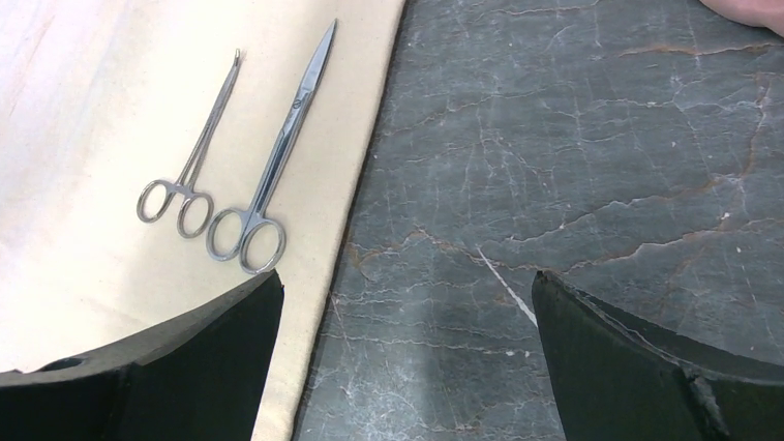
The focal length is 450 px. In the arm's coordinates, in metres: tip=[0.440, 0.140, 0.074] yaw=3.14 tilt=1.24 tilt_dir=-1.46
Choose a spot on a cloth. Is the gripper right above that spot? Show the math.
Cloth: pixel (103, 52)
Where the gripper would land: (449, 308)
Error right in the image ≈ -0.269 m
Error up in the image ≈ 0.214 m
Image right, in the arm's axes = (cos(yaw), sin(yaw)) = (cos(3.14), sin(3.14)) = (-1.000, 0.002)
Image up, in the arm's axes = (-sin(yaw), cos(yaw)) = (-0.002, -1.000)
Move = error right · image right + error up · image up = -0.269 · (-1.000, 0.002) + 0.214 · (-0.002, -1.000) = (0.269, -0.215) m
New position = tip + move = (0.440, 0.140) + (0.269, -0.215) = (0.709, -0.075) m
Distance to move = √(0.269² + (-0.215)²) = 0.344 m
Lined up (within 0.02 m)? 0.344 ≥ 0.02, so no
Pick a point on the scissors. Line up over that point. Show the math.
Scissors: pixel (252, 216)
Where the gripper would land: (449, 308)
Error right in the image ≈ -0.111 m
Error up in the image ≈ 0.057 m
Image right, in the arm's axes = (cos(yaw), sin(yaw)) = (cos(3.14), sin(3.14)) = (-1.000, 0.002)
Image up, in the arm's axes = (-sin(yaw), cos(yaw)) = (-0.002, -1.000)
Move = error right · image right + error up · image up = -0.111 · (-1.000, 0.002) + 0.057 · (-0.002, -1.000) = (0.111, -0.057) m
New position = tip + move = (0.440, 0.140) + (0.111, -0.057) = (0.551, 0.083) m
Distance to move = √(0.111² + (-0.057)²) = 0.125 m
Lined up before moving (within 0.02 m)? 0.125 ≥ 0.02, so no
